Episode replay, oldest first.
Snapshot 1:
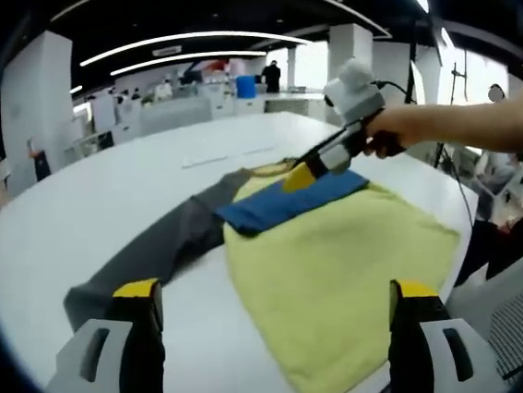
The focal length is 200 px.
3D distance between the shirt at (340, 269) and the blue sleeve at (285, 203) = 150 millimetres.
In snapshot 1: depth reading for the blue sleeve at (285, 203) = 334 millimetres.
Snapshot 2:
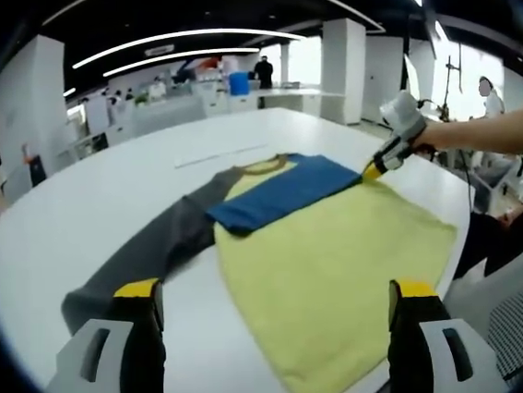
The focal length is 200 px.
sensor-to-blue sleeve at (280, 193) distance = 343 millimetres.
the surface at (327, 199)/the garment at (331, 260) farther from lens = The surface at (327, 199).
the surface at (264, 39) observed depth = 4627 millimetres.
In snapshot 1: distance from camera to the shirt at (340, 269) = 225 millimetres.
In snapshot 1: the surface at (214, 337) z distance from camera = 159 millimetres.
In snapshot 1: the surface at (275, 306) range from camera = 190 millimetres.
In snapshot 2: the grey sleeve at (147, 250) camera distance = 259 millimetres.
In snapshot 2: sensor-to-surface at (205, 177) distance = 429 millimetres.
